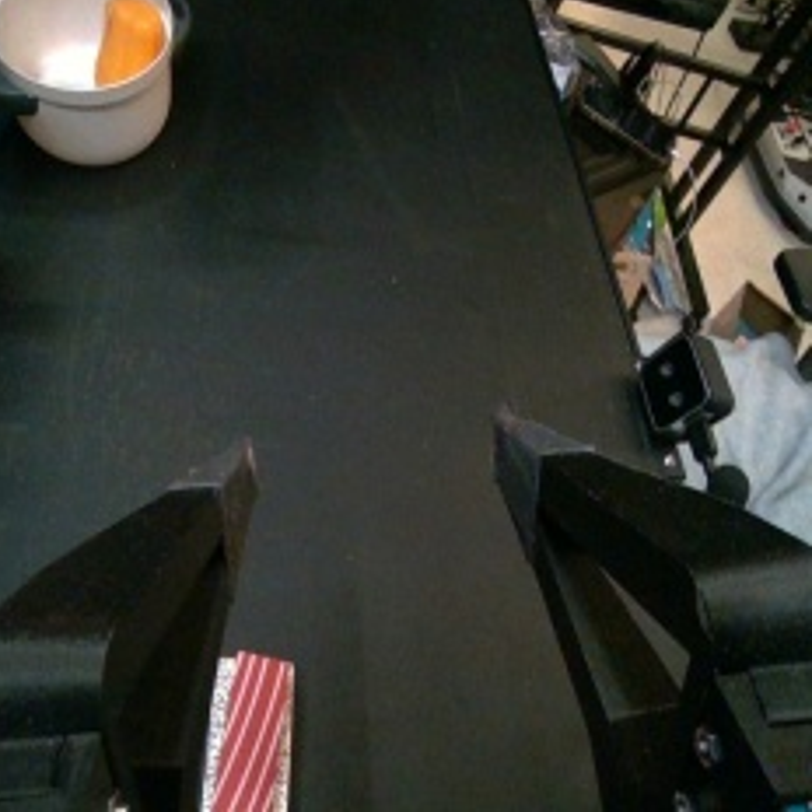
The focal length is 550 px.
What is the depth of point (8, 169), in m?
0.365
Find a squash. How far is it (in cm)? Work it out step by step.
Location: (131, 36)
Endpoints: (104, 37), (163, 47)
Apparent span = √((163 − 104)² + (47 − 37)²) = 60 px
Actual span ≈ 3.9 cm
Distance = focal length × actual span ÷ apparent span = 550 × 3.9 ÷ 60 = 35.8 cm
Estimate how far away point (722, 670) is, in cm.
7.1
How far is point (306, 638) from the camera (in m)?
0.291
